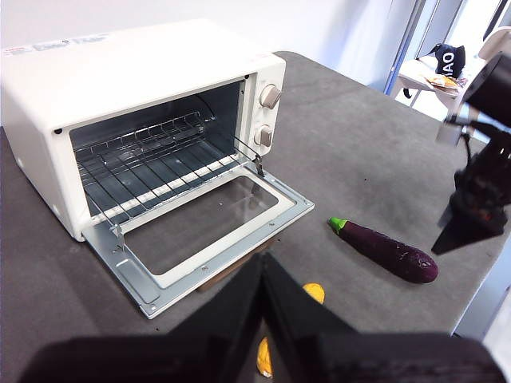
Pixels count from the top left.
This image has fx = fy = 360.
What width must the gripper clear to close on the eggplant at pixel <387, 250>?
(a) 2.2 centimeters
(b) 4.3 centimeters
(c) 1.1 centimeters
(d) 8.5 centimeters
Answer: b
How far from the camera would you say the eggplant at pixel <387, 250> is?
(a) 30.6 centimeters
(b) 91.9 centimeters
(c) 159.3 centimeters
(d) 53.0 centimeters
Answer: d
